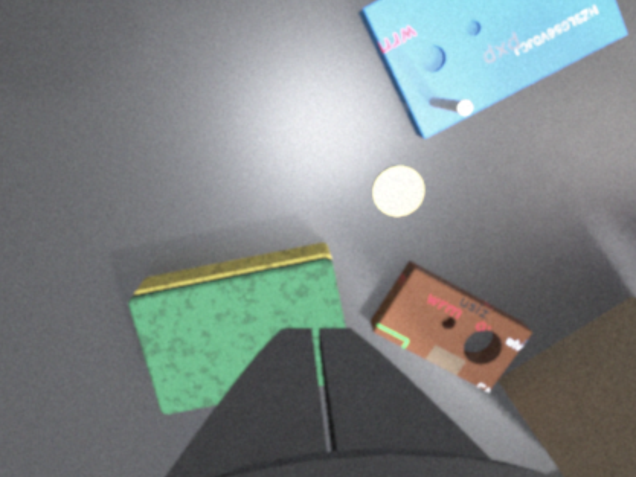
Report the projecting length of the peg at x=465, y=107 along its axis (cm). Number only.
3.7
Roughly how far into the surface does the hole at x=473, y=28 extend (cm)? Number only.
0.3
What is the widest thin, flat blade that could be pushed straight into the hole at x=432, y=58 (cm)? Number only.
1.0
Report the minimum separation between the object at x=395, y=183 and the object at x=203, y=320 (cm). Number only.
2.8
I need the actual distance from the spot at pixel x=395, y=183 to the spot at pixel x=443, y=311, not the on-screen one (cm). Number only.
6.0
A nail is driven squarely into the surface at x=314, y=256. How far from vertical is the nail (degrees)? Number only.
88
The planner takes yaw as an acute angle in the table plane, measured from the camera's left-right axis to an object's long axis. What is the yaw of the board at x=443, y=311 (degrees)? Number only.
30
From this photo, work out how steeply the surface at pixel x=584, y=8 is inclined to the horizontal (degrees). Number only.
0
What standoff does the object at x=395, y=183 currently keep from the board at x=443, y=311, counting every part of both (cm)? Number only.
2.2
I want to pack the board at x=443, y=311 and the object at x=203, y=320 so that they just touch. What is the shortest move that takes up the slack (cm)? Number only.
1.2
